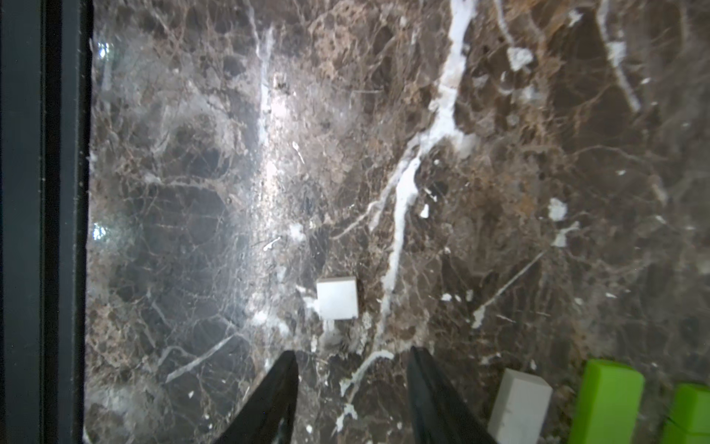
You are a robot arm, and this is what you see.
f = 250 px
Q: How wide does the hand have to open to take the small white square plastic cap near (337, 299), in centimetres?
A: 1.7 centimetres
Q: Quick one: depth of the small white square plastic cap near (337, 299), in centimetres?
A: 11.1 centimetres
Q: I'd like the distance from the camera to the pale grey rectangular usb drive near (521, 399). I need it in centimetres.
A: 11.2 centimetres
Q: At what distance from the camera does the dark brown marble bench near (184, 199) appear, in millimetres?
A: 119 millimetres
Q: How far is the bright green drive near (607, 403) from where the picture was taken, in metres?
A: 0.109 metres
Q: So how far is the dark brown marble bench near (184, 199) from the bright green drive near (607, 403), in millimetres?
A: 210 millimetres
